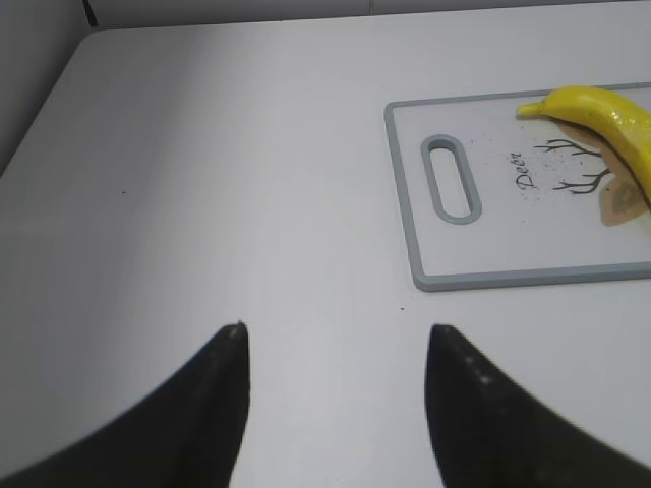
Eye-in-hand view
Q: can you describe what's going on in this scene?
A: a white tabletop fills most of the view, with a white cutting board with a grey rim and a handle slot on the right side. a yellow banana rests on the board, over a printed design with brown shapes and dark branch-like lines. two dark gripper fingers reach in from the bottom, and they aren't holding anything.
Q: I'm checking: point (236, 212) further than 0.27m from the camera?
A: yes
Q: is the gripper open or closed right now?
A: it's open, with a clear gap between the two dark fingers.
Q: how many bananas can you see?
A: there's one banana, partly cut off by the right edge.
Q: Give the depth of the board near (488, 245) relative to the camera.
A: Roughly 0.398m.
